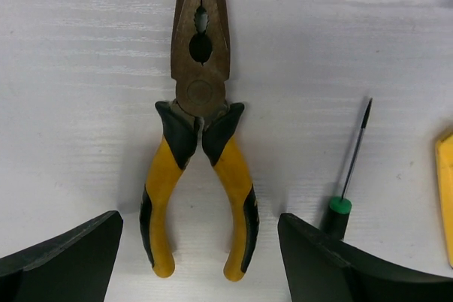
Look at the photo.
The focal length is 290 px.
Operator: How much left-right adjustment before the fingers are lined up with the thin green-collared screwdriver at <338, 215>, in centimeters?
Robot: 6.7 right
